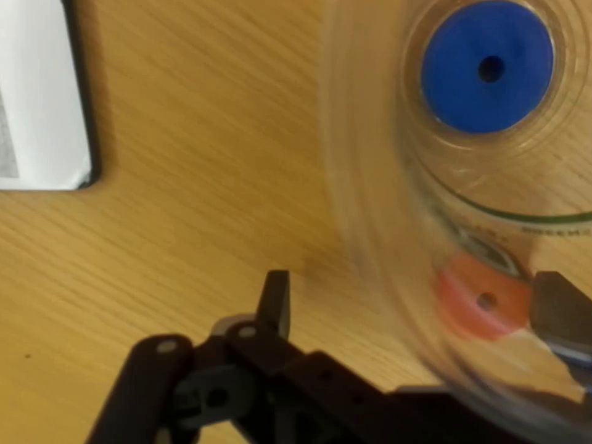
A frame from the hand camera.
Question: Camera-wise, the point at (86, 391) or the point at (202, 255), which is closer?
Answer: point at (202, 255)

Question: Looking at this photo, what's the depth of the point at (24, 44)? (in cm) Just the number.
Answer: 14.7

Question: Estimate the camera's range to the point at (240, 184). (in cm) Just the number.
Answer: 16.2

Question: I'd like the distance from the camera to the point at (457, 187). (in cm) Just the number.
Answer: 15.5

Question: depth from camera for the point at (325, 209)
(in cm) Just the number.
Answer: 16.3

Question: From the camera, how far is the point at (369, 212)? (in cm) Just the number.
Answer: 16.1

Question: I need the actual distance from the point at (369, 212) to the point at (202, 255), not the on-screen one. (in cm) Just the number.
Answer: 6.5

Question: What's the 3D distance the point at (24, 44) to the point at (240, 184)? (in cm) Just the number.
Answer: 7.8

